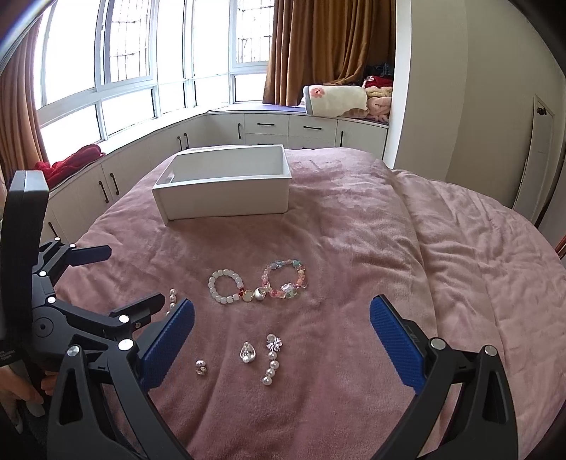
The spot at pixel <130, 110> lies at roughly 1353 millimetres from the camera.
For the spot at pixel <415, 292> versus the spot at pixel <213, 180>, the deeper object is the spot at pixel <213, 180>.
The distance between the lens and the spot at pixel <142, 164> is 1053 millimetres.
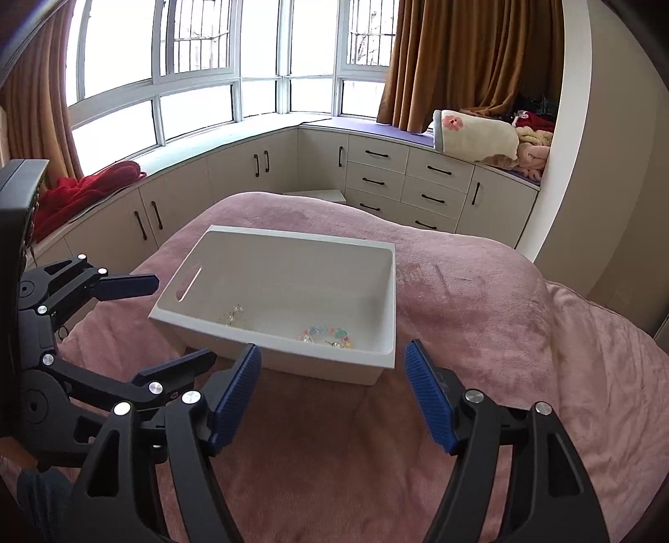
The spot at pixel <306, 153> lies at roughly 1489 millimetres from the camera.
For the spot at pixel <463, 353> versus the spot at pixel <359, 115>, the deeper object is the spot at pixel <359, 115>.
The distance between the lens and the spot at pixel <291, 341> is 243 millimetres.
